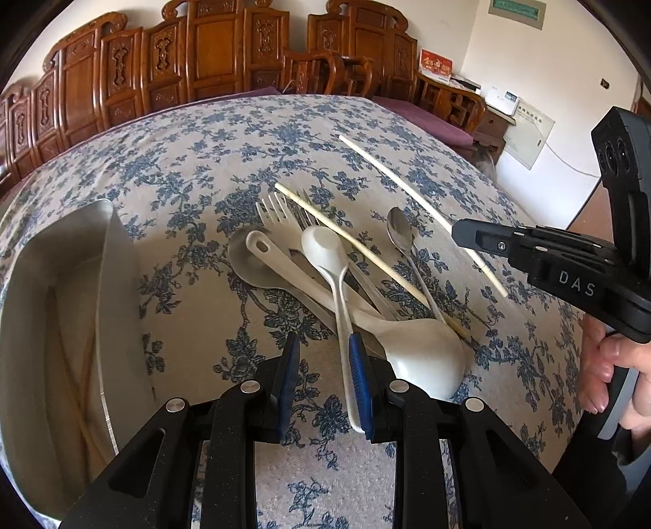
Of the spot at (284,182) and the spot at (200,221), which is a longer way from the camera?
the spot at (284,182)
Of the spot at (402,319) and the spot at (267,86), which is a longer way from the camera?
the spot at (267,86)
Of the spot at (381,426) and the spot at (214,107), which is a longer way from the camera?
the spot at (214,107)
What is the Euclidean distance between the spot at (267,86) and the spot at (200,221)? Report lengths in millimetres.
roughly 1136 mm
